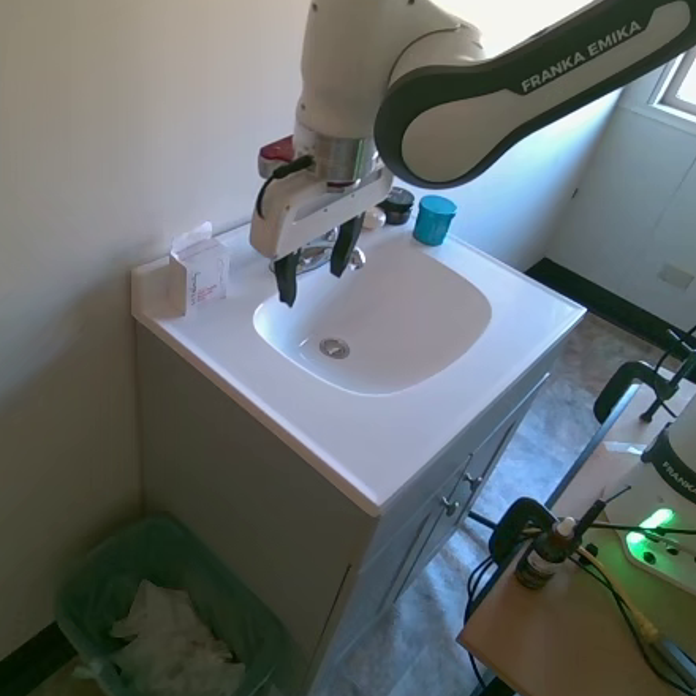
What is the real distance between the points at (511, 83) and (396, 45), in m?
0.127
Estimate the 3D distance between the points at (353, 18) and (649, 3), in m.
0.214
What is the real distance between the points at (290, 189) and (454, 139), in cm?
18.2
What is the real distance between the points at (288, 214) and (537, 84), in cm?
24.8
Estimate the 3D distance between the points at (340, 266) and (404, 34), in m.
0.295
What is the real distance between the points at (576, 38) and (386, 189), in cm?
30.5
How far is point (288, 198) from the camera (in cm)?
60.3
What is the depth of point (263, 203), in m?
0.600
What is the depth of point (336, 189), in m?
0.637
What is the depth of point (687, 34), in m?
0.434
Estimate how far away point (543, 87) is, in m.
0.458
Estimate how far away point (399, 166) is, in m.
0.510
